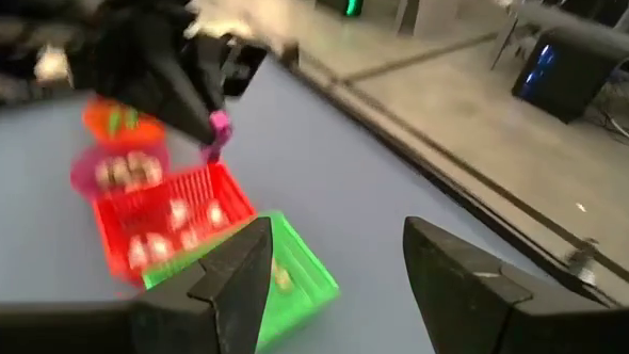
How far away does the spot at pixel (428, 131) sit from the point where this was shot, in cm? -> Depth: 210.3 centimetres.
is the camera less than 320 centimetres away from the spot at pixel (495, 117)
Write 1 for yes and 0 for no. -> 1
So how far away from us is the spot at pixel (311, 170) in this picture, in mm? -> The camera is 532 millimetres from the spot at pixel (311, 170).
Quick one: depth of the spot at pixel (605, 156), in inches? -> Maybe 82.2 inches.
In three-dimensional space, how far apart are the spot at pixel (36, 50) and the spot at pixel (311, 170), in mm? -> Around 386 millimetres, point to point.
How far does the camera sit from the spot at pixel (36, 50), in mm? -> It's roughly 177 millimetres from the lens.
